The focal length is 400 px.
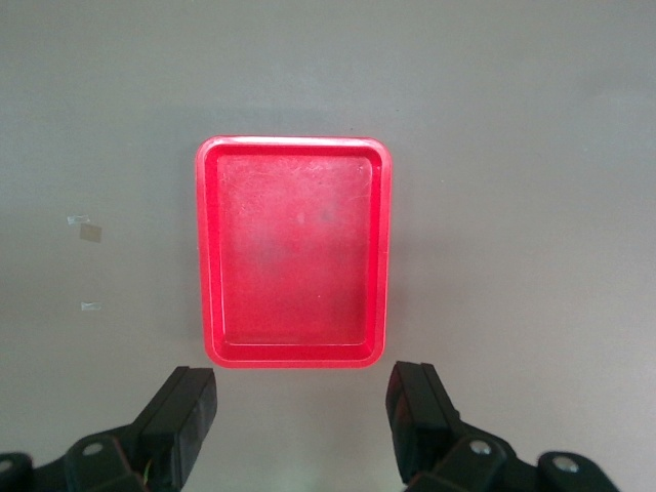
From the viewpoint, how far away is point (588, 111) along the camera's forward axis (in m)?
0.556

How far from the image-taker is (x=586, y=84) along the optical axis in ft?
1.800

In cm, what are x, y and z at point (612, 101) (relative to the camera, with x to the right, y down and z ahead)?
(39.8, -20.6, 55.4)

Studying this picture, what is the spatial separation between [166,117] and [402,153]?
0.331 m

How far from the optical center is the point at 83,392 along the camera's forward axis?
0.616 m

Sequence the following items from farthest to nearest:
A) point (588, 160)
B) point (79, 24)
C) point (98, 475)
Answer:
point (588, 160), point (79, 24), point (98, 475)

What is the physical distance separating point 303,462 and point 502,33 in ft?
2.339

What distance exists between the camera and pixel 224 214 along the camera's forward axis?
0.569 metres

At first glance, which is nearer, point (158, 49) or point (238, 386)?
point (158, 49)

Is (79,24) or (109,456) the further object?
(79,24)

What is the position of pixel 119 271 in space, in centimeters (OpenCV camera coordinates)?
(-31.1, 3.5, 58.2)

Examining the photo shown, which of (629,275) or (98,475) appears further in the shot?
(629,275)

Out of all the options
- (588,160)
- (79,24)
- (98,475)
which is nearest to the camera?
(98,475)

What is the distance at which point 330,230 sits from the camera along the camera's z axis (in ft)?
1.895

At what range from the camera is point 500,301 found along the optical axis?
1.989ft

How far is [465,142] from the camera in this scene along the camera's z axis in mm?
560

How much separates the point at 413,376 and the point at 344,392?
433 mm

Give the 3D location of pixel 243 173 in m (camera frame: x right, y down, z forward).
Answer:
(-0.123, -0.104, 0.558)

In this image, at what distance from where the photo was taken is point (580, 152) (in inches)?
22.30

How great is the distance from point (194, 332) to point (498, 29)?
61.3 cm

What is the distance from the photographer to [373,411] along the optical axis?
63.6 centimetres

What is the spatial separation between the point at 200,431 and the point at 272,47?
1.610 ft

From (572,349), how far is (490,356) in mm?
132
